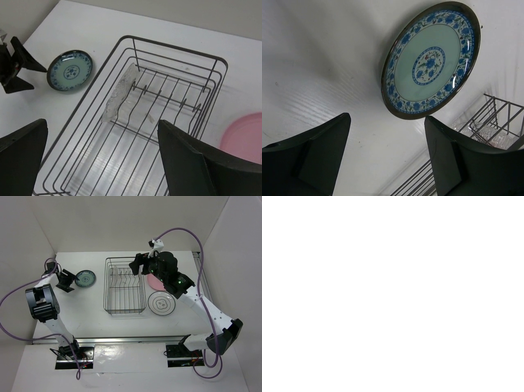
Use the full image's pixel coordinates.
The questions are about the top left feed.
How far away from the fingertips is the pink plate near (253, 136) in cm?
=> 42.5
